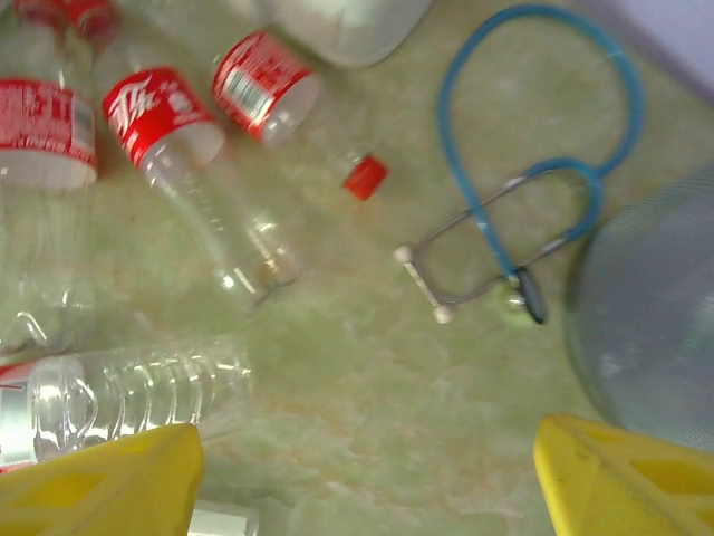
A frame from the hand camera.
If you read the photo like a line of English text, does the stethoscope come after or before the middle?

After.

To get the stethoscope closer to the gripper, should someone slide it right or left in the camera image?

Left.

